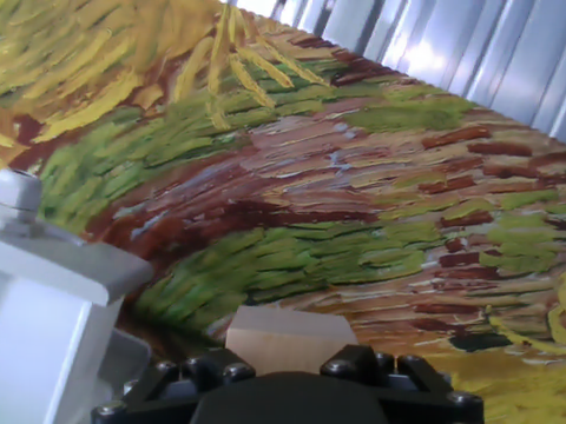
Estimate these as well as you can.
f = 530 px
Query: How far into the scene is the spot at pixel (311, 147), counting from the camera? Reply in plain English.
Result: 47.1 cm, roughly.
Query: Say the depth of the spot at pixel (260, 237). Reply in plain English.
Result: Close to 47.8 cm.
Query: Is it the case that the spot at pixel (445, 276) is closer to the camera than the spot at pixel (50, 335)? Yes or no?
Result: no
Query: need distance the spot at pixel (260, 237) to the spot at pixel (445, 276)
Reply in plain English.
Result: Around 16.9 cm.
